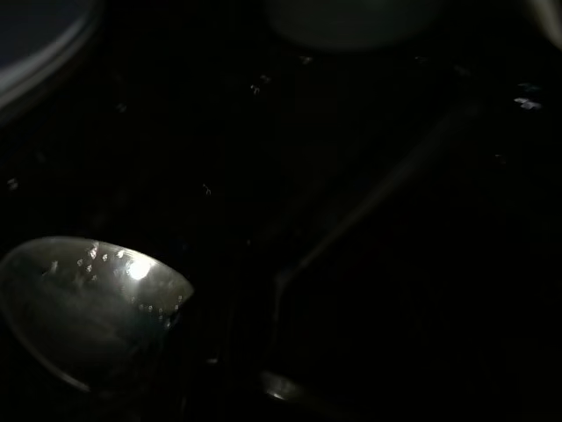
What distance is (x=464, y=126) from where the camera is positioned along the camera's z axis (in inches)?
5.38

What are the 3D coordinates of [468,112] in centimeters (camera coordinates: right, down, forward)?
(7.5, -4.2, 13.9)

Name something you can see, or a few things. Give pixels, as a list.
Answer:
- spoon (88, 309)

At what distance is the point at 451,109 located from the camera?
13.7cm

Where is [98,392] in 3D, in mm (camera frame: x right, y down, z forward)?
(-41, 40, 78)

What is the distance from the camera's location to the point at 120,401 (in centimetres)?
7.5

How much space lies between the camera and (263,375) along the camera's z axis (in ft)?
0.28

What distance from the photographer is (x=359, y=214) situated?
0.11 m

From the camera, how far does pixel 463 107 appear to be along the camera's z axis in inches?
5.50

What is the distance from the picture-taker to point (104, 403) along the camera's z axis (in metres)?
0.08

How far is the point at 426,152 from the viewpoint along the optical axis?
13.8 centimetres
